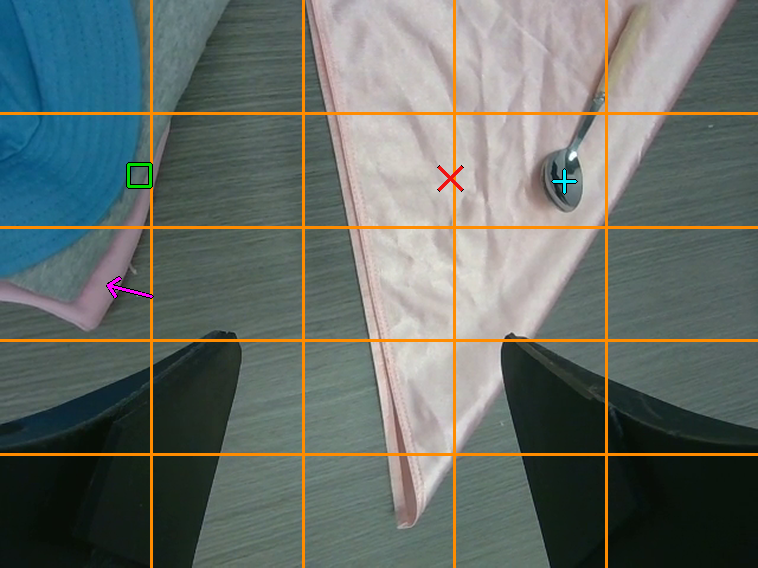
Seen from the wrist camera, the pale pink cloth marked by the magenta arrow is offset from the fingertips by 151 mm to the left.
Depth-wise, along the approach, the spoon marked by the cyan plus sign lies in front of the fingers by 191 mm.
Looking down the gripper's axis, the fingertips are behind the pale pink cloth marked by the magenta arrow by 89 mm.
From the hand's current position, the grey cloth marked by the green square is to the left.
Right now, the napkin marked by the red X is 203 mm from the gripper tips.
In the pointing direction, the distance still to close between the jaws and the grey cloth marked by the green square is 128 mm.
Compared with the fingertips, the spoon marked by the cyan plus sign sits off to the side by 139 mm to the right.
